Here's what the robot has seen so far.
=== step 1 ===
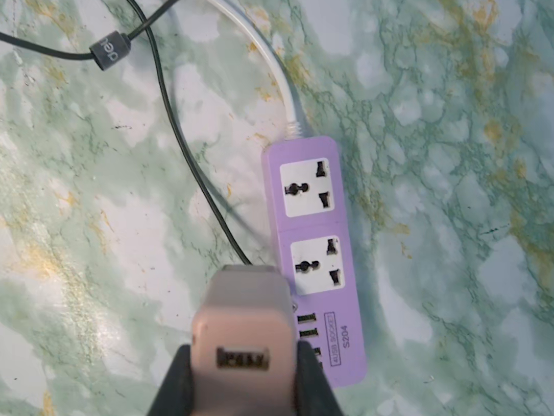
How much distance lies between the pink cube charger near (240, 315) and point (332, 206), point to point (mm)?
168

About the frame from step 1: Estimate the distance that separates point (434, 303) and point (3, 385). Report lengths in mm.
326

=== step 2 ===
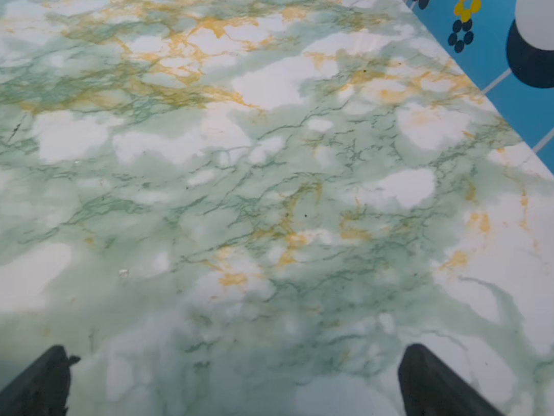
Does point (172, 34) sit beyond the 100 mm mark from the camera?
yes

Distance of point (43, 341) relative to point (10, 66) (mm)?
179

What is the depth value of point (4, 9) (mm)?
229

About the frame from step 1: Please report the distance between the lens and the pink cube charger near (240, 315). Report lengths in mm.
77

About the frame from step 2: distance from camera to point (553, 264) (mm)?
205

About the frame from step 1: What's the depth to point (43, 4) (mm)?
215

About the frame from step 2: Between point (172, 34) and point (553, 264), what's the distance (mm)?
275

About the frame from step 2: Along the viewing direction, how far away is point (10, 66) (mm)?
200

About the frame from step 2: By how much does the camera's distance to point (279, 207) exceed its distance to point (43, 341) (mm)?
58

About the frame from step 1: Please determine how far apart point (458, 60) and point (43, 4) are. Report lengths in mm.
316

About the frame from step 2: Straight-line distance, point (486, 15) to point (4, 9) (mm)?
444

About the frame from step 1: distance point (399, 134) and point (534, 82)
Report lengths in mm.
116

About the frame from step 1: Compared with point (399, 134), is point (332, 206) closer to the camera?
yes

